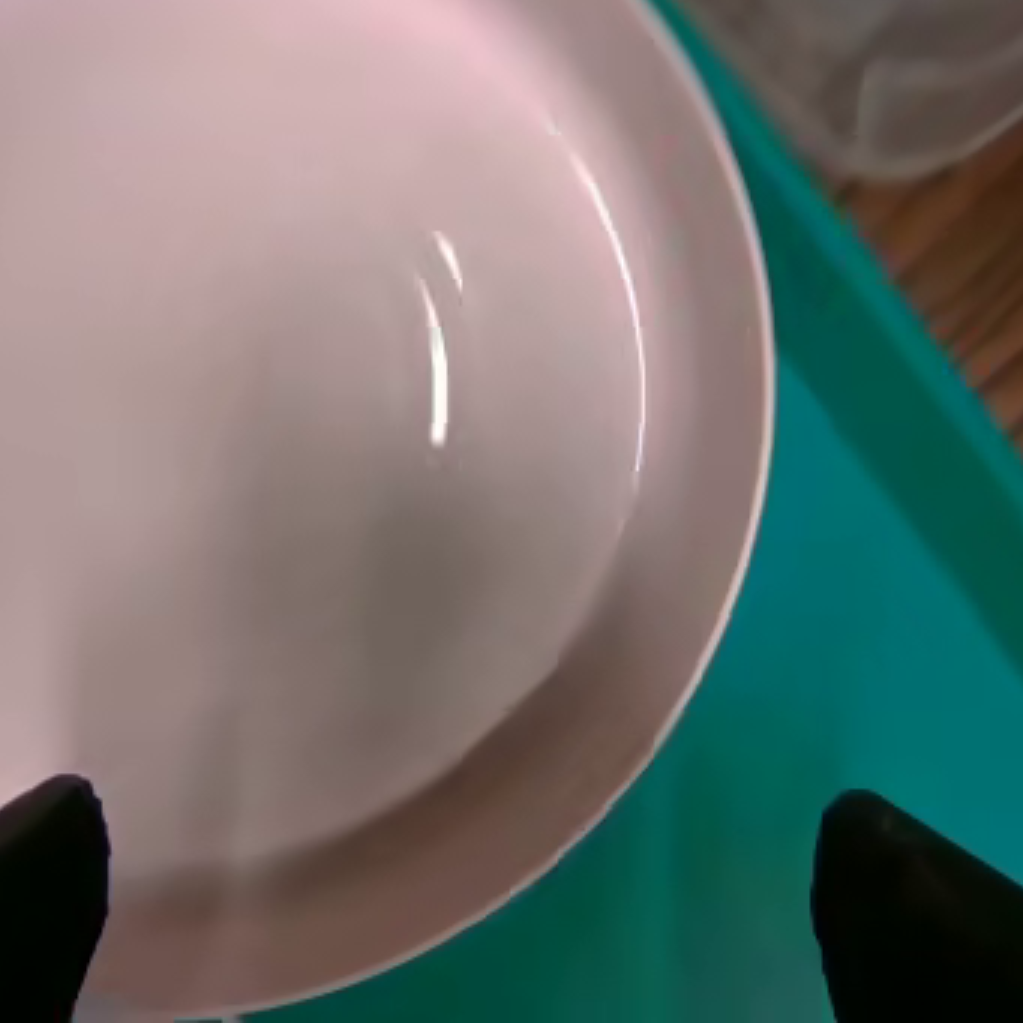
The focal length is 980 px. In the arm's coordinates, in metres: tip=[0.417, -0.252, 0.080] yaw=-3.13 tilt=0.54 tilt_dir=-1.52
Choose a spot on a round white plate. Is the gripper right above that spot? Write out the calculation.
Round white plate: at (145, 313)
Where the gripper would land: (465, 726)
Gap right in the image ≈ -0.056 m
Gap up in the image ≈ 0.069 m
Image right, in the arm's axes = (cos(yaw), sin(yaw)) = (cos(-3.13), sin(-3.13)) = (-1.000, -0.012)
Image up, in the arm's axes = (-sin(yaw), cos(yaw)) = (0.012, -1.000)
Move = gap right × image right + gap up × image up = -0.056 × (-1.000, -0.012) + 0.069 × (0.012, -1.000) = (0.057, -0.068) m
New position = tip + move = (0.417, -0.252) + (0.057, -0.068) = (0.474, -0.320) m
Length of the move = √(0.057² + (-0.068)²) = 0.089 m
Lined up (within 0.02 m)? 0.089 ≥ 0.02, so no
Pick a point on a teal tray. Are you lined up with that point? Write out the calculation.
Teal tray: at (946, 673)
Where the gripper would land: (465, 726)
Gap right in the image ≈ 0.082 m
Gap up in the image ≈ 0.009 m
Image right, in the arm's axes = (cos(yaw), sin(yaw)) = (cos(-3.13), sin(-3.13)) = (-1.000, -0.012)
Image up, in the arm's axes = (-sin(yaw), cos(yaw)) = (0.012, -1.000)
Move = gap right × image right + gap up × image up = 0.082 × (-1.000, -0.012) + 0.009 × (0.012, -1.000) = (-0.082, -0.010) m
New position = tip + move = (0.417, -0.252) + (-0.082, -0.010) = (0.335, -0.262) m
Length of the move = √((-0.082)² + (-0.010)²) = 0.083 m
Lined up (within 0.02 m)? 0.083 ≥ 0.02, so no
